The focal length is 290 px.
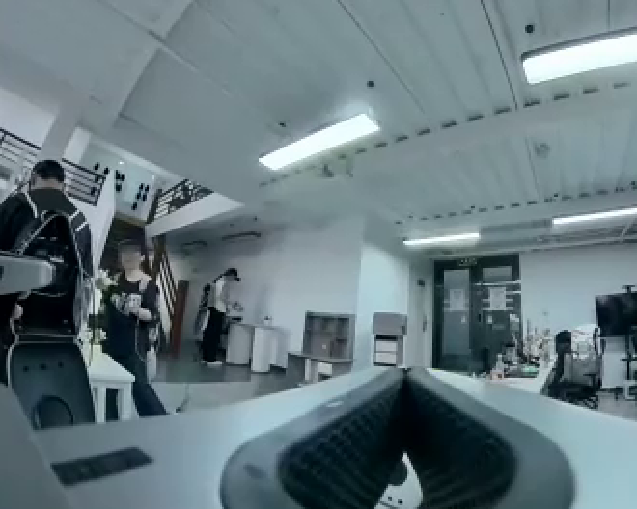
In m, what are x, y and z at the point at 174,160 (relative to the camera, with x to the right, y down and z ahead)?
(-1.802, -1.089, 3.514)

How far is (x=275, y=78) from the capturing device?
2.152 meters

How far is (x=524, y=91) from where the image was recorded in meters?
1.592

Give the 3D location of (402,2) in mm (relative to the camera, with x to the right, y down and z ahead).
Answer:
(387, -1453, 1284)

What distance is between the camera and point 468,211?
387.3 centimetres

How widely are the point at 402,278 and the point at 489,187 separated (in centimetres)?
235.5

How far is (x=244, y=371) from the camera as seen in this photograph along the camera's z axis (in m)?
4.695

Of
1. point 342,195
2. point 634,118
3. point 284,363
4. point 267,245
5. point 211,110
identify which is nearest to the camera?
point 634,118

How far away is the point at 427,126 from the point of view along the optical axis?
229.9cm

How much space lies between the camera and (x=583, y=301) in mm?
3428

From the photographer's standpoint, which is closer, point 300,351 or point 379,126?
point 379,126

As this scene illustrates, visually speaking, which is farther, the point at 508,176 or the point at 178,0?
the point at 508,176

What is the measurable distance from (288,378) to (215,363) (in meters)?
1.536

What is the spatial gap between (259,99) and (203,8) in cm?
92.2

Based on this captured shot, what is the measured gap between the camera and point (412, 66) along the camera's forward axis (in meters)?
1.728

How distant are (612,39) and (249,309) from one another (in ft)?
19.629

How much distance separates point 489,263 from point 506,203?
169.3 centimetres

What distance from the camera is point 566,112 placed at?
58.84 inches

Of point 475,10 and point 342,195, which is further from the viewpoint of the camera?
point 342,195

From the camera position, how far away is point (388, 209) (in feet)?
14.153

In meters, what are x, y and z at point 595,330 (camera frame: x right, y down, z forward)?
(3.304, 1.074, 2.509)

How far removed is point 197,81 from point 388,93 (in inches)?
65.10

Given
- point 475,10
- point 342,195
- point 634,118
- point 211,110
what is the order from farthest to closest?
point 342,195, point 211,110, point 634,118, point 475,10
